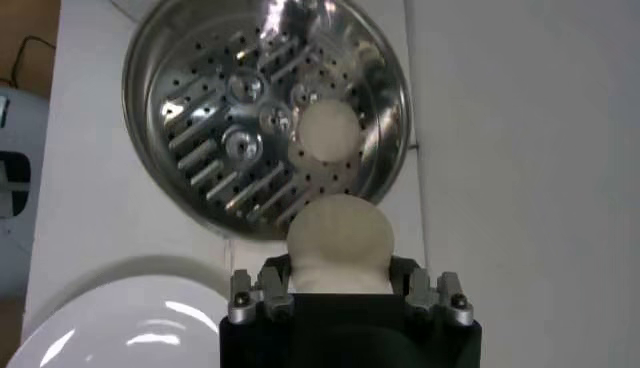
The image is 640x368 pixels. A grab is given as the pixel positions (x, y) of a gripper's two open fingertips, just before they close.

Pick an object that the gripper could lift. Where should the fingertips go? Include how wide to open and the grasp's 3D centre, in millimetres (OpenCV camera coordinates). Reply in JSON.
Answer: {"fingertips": [[301, 106], [354, 157]], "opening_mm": 90, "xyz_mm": [5, -65, 401]}

